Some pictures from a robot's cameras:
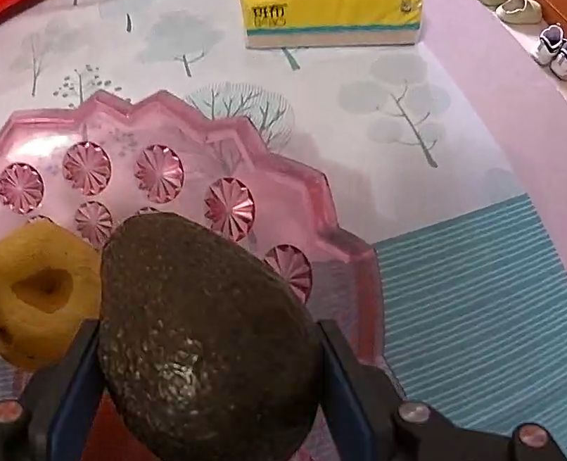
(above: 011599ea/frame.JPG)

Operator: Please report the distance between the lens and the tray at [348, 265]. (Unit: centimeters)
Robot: 15.6
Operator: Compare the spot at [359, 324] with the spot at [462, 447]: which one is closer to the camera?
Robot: spot at [462, 447]
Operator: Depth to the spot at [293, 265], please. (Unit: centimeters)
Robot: 17.5
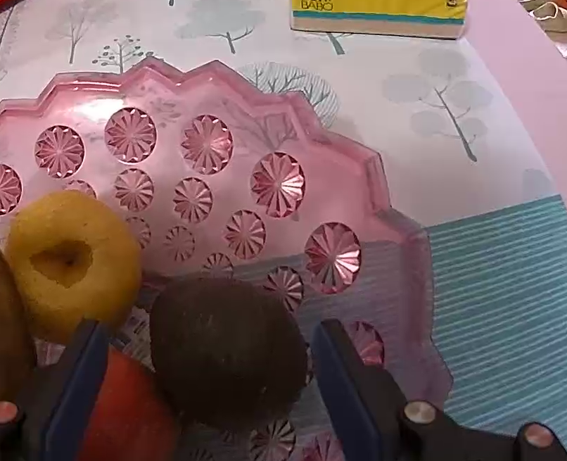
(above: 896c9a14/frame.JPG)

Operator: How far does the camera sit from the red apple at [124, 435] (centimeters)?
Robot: 12.8
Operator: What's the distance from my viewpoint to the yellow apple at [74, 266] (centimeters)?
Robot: 16.5
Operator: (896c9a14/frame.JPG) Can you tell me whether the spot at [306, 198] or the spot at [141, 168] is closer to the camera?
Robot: spot at [306, 198]
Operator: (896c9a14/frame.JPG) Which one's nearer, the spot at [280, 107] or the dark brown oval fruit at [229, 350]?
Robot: dark brown oval fruit at [229, 350]
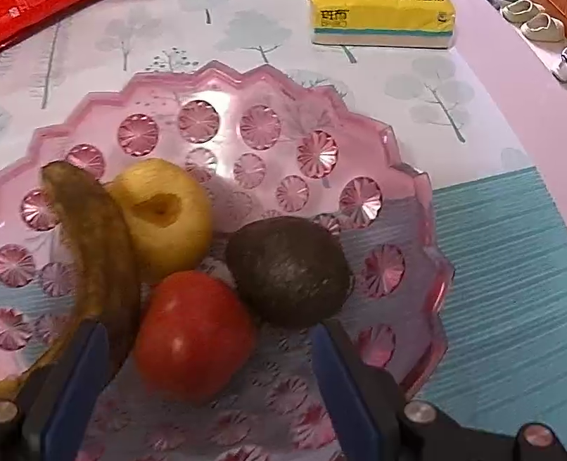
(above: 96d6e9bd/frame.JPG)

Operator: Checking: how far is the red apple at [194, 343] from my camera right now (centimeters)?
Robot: 18.6
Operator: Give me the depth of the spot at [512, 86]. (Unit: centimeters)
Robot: 34.5
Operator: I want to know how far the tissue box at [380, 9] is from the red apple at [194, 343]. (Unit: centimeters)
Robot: 31.2
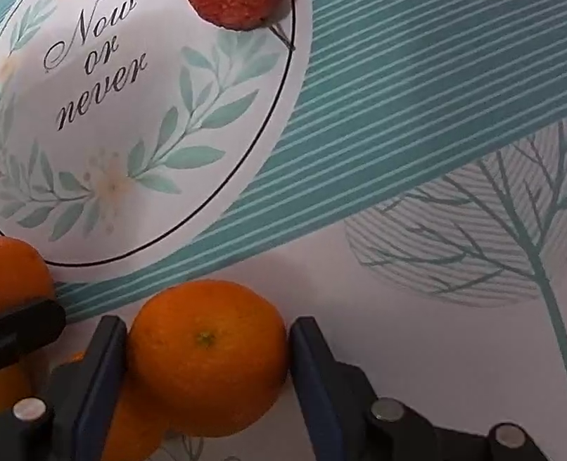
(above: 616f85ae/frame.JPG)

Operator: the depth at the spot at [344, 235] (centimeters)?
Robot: 13.1
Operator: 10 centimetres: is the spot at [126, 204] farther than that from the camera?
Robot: yep
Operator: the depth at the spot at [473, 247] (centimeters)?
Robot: 12.0
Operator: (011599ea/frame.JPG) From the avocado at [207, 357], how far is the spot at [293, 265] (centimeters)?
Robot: 9.4
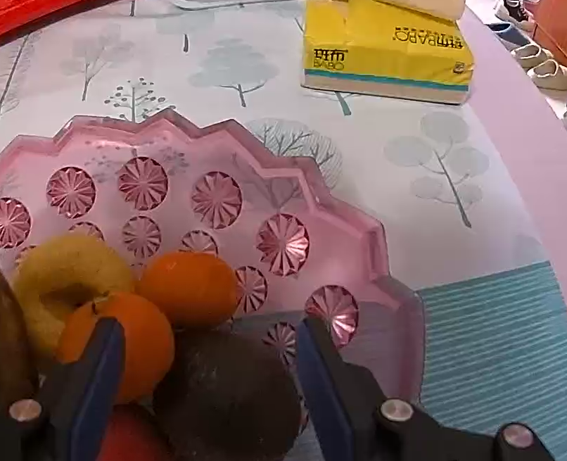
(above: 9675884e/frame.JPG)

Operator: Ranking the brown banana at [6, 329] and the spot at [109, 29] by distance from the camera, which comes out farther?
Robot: spot at [109, 29]
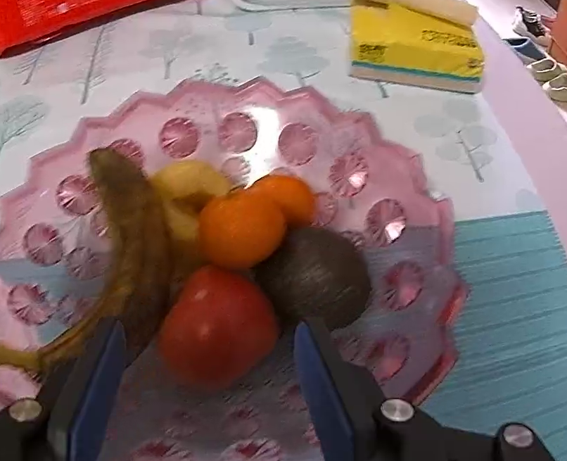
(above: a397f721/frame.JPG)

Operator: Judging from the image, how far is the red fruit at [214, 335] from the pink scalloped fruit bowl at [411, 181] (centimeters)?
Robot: 14.3
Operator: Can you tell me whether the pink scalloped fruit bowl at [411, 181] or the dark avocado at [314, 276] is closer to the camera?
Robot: dark avocado
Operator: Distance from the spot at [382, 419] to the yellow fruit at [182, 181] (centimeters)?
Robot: 19.6
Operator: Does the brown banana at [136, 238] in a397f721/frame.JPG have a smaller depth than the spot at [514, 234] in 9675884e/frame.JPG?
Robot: yep
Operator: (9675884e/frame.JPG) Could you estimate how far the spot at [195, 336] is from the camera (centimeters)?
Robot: 16.6
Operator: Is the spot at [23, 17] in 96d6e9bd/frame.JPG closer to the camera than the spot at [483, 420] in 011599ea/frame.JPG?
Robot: nope
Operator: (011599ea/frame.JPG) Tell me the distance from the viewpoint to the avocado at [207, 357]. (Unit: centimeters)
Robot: 8.4
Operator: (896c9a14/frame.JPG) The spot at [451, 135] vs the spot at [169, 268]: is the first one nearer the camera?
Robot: nope
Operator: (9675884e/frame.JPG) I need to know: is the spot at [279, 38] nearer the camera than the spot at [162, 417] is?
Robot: nope
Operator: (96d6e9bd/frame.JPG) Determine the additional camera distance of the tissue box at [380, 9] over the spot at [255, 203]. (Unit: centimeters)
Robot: 5.6
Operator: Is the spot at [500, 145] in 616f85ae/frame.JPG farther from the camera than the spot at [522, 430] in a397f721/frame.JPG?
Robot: yep
